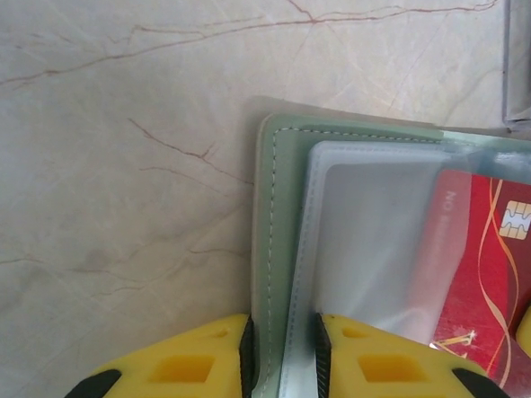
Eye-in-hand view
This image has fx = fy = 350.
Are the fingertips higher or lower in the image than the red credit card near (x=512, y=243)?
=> lower
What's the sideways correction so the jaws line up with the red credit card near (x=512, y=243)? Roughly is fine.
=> right 0.07 meters
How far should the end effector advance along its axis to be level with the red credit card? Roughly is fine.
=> about 0.02 meters
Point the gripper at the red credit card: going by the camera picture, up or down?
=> up
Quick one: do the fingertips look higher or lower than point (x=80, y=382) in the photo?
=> higher
